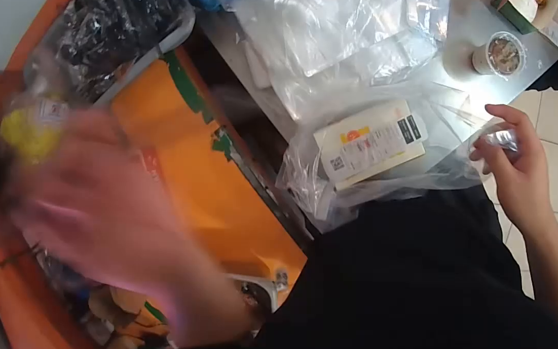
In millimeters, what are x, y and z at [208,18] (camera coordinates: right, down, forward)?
(-163, -317, 597)

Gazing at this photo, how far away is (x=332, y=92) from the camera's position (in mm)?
534

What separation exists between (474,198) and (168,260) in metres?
0.467

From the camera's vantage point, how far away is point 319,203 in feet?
1.226

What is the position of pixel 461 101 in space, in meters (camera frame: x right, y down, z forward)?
(0.350, -0.143, 0.528)

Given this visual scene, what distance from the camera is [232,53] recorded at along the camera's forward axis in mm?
601

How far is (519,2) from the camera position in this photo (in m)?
0.437

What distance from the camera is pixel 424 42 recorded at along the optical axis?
512mm

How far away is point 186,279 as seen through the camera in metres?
0.246

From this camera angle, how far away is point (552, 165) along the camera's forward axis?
1.300 metres

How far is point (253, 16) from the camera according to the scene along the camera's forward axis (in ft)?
1.675

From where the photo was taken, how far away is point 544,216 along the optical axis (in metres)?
0.253

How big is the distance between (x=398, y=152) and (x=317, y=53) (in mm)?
225

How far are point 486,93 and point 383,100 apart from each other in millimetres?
231

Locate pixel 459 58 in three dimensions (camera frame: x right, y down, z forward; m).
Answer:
(0.356, -0.238, 0.531)
